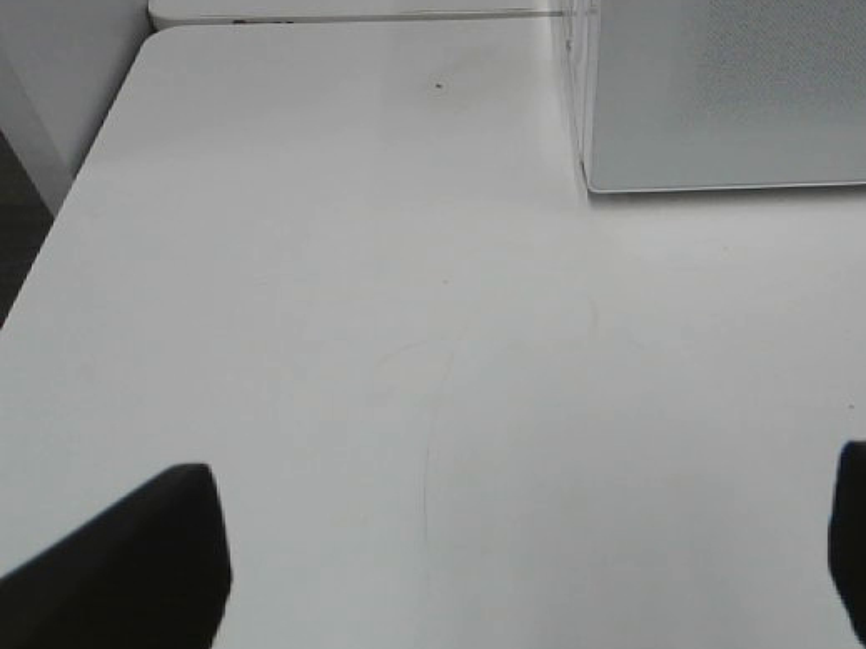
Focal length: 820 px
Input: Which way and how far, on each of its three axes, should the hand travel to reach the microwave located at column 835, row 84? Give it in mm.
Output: Right by 181 mm, up by 36 mm, forward by 392 mm.
